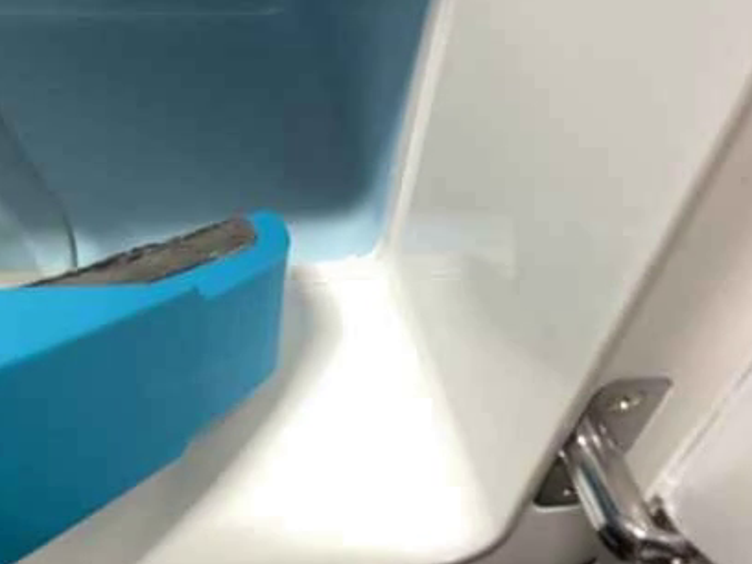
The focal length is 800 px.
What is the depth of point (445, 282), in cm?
16.2
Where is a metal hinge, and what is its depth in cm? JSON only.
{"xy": [592, 478], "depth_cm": 12.6}
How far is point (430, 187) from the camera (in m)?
0.168
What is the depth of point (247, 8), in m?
0.272
